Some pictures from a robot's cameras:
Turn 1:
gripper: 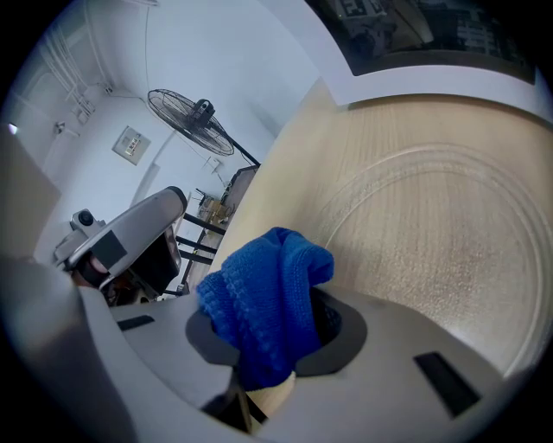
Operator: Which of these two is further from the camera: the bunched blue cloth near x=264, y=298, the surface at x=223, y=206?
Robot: The surface at x=223, y=206
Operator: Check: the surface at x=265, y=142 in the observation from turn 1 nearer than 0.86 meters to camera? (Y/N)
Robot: N
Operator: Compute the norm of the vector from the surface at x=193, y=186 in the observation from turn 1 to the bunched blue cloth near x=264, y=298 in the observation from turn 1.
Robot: 2.63 meters
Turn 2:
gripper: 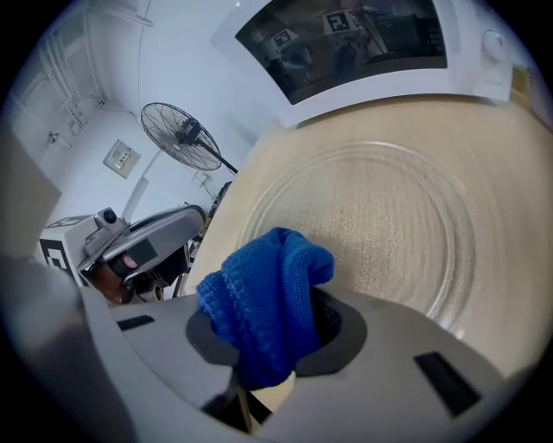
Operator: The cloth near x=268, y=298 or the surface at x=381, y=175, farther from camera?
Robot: The surface at x=381, y=175
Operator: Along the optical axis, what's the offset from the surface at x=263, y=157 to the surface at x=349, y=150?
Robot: -0.15 meters
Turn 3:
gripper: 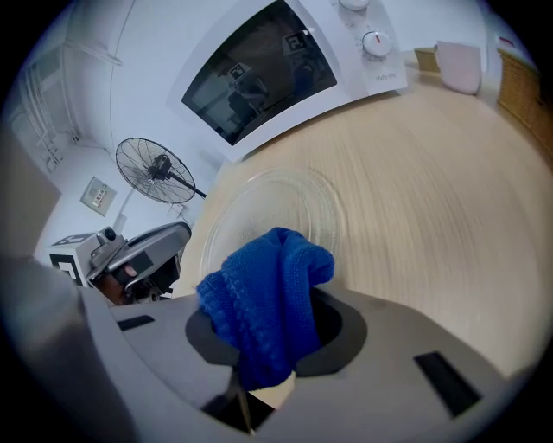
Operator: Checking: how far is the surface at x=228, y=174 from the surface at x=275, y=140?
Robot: 0.18 meters
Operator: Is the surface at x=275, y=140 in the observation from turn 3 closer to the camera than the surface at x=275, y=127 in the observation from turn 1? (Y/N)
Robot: Y
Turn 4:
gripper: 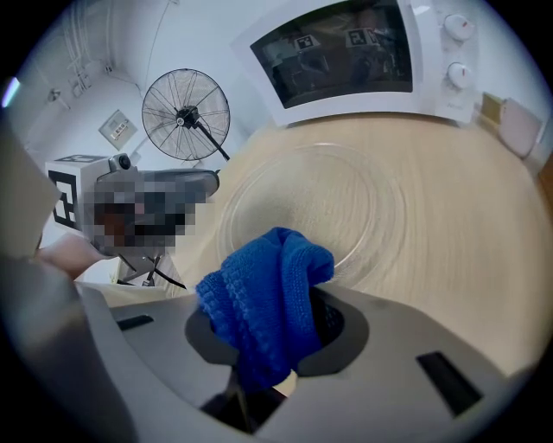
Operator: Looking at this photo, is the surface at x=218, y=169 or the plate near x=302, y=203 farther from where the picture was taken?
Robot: The surface at x=218, y=169
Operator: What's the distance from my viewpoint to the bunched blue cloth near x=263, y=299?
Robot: 0.06 meters
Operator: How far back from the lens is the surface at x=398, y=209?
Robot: 0.10 meters
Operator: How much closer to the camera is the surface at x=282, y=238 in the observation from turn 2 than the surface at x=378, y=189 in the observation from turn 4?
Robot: 0.02 meters
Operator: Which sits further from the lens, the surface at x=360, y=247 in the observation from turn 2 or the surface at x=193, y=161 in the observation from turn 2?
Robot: The surface at x=193, y=161 in the observation from turn 2
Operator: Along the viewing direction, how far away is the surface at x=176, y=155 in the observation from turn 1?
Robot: 1.82 meters
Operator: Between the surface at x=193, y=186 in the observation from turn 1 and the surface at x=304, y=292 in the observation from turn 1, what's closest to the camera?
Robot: The surface at x=304, y=292 in the observation from turn 1
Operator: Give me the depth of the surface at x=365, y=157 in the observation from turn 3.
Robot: 0.13 meters
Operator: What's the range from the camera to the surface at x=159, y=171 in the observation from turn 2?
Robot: 1.77 meters
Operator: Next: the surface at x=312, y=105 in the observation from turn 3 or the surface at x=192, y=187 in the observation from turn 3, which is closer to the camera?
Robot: The surface at x=312, y=105 in the observation from turn 3
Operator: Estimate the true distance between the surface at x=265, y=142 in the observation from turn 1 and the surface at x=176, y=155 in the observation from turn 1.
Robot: 1.68 meters
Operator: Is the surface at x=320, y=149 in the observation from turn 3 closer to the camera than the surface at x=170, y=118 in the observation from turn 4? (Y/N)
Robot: Y
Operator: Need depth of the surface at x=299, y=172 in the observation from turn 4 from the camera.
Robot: 0.20 meters
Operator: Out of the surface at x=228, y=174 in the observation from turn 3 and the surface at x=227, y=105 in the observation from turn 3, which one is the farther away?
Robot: The surface at x=228, y=174 in the observation from turn 3
